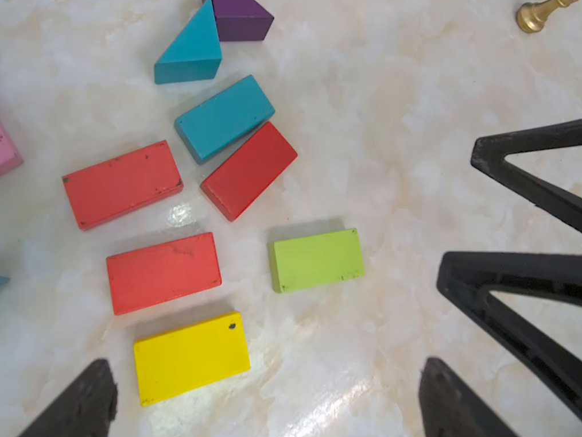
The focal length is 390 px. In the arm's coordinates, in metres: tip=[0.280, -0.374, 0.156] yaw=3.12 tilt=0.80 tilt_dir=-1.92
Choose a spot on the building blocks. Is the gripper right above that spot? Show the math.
Building blocks: at (163, 273)
Going straight down, the gripper lands at: (196, 326)
Error right in the picture ≈ -0.020 m
Error up in the picture ≈ 0.027 m
Picture right, in the arm's axes = (cos(yaw), sin(yaw)) = (cos(3.12), sin(3.12)) = (-1.000, 0.022)
Picture up, in the arm's axes = (-sin(yaw), cos(yaw)) = (-0.022, -1.000)
Move = error right * picture right + error up * picture up = -0.020 * (-1.000, 0.022) + 0.027 * (-0.022, -1.000) = (0.019, -0.027) m
New position = tip + move = (0.280, -0.374) + (0.019, -0.027) = (0.299, -0.401) m
Distance to move = sqrt(0.019^2 + (-0.027)^2) = 0.033 m
Lined up (within 0.02 m)? 0.033 >= 0.02, so no
